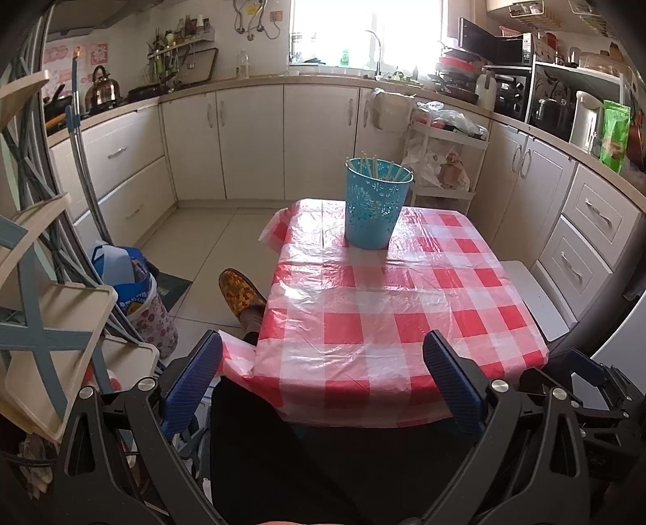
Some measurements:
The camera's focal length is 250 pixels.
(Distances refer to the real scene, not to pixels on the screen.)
point-to-point distance the spot at pixel (120, 263)–the spot at pixel (114, 337)	0.256 metres
point-to-point distance the spot at pixel (196, 152)–the spot at pixel (298, 149)	0.603 metres
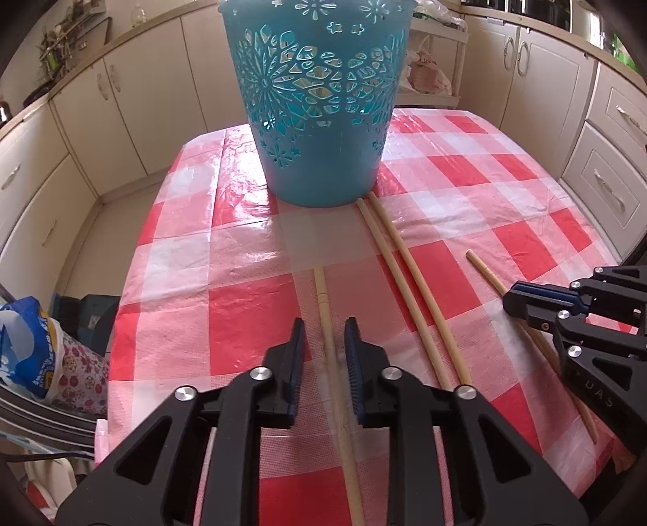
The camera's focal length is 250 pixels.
point-to-point distance the spot at pixel (282, 454)–the spot at pixel (193, 135)	1.136 metres
point-to-point distance the spot at pixel (212, 168)–the spot at pixel (470, 319)	0.267 metres
